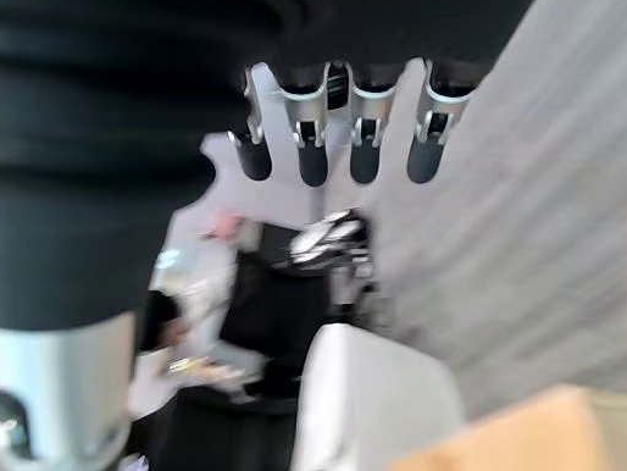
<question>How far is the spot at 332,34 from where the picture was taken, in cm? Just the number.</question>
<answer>7</answer>
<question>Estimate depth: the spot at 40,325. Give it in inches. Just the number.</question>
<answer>3</answer>
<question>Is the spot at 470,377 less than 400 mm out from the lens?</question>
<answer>No</answer>
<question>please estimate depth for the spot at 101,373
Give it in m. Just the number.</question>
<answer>0.11</answer>
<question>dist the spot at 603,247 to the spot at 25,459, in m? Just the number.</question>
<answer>0.91</answer>
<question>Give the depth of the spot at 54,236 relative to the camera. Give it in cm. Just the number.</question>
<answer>7</answer>
